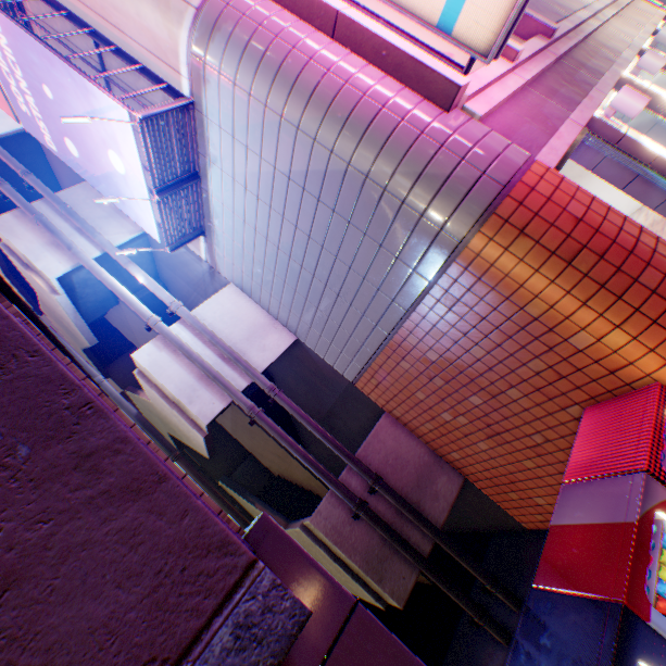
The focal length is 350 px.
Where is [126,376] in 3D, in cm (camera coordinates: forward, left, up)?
(1569, 940, -197)

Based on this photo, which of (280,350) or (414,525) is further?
(280,350)

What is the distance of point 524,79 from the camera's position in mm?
5049

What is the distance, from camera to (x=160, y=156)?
544 centimetres

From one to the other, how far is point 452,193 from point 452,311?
1.52 meters

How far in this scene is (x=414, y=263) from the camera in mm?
4593

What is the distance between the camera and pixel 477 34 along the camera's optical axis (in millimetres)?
4120

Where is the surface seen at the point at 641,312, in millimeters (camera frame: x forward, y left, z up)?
(3554, -3113, 210)

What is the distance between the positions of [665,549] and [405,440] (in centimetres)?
456

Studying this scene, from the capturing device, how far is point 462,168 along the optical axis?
12.7 feet

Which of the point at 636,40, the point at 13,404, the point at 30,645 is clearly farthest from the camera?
the point at 636,40

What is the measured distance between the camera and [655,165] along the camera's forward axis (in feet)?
17.5

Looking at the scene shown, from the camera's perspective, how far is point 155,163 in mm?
5454

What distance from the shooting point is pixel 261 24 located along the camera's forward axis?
14.1 feet

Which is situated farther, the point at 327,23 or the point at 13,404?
the point at 327,23

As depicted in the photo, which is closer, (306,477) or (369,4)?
(369,4)

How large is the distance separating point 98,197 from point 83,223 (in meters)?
1.41

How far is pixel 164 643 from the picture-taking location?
719 mm

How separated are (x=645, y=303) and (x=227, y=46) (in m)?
5.69

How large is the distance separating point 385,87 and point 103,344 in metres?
15.0

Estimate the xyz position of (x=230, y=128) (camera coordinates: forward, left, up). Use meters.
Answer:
(5.08, 1.51, 3.01)

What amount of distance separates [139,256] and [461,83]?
29.7ft

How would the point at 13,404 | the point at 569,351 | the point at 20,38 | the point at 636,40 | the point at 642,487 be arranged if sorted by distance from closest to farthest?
the point at 13,404 → the point at 642,487 → the point at 569,351 → the point at 20,38 → the point at 636,40
